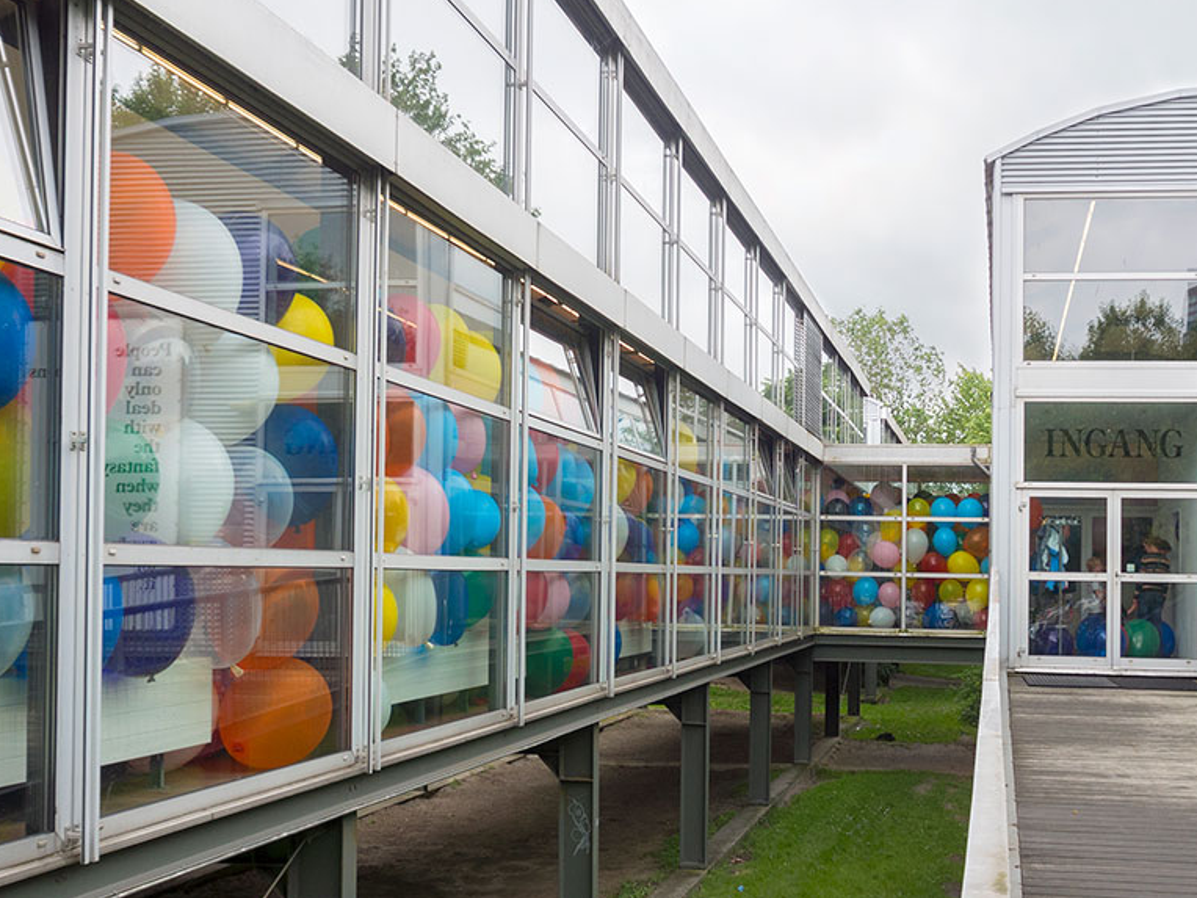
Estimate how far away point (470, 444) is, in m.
7.328
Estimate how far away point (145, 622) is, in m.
4.496
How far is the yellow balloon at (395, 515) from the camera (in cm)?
633.6
